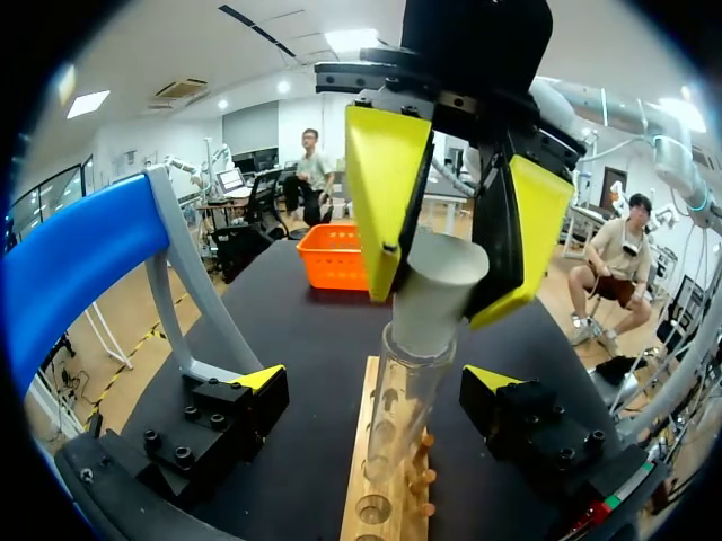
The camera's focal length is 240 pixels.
Is pixel (566, 357) less than 0.62 m out from the lens? Return JSON.
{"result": true}
Relative to the camera, is pixel (249, 192) farther off than pixel (440, 140)? Return JSON.
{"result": false}
Compute the norm of the vector from pixel (440, 140) to pixel (249, 192). Measure in m. Return JSON.
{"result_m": 4.4}
what depth is pixel (440, 216) at
Measure in m. Return JSON.
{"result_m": 3.9}
Give me the range from the camera to pixel (283, 94). Measure in m. Return JSON.
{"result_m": 3.6}
Pixel (204, 133) — depth in m? Return JSON.
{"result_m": 3.8}
Estimate how far from the lens pixel (186, 191) is. Measure in m. Return JSON.
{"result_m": 3.7}
